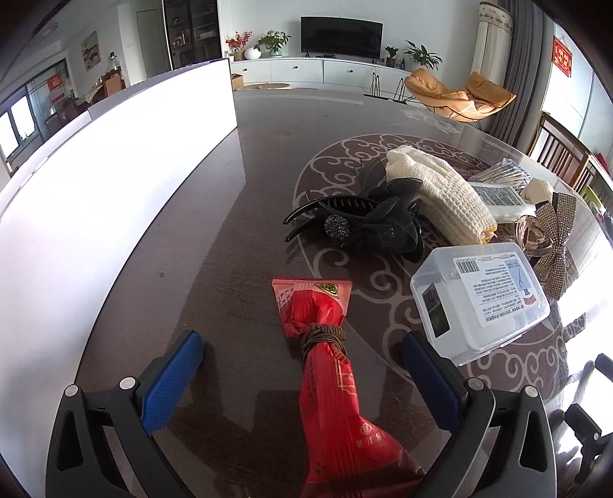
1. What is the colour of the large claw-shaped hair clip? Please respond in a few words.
Black
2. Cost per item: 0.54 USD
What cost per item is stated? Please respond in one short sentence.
The stated cost per item is 0.54 USD.
3. what depth is the red snack packet at (329, 367) at
6.9 cm
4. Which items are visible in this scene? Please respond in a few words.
Packet, hair clip, cloth, plastic box, television, chair, plants
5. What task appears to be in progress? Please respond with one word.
Grasping
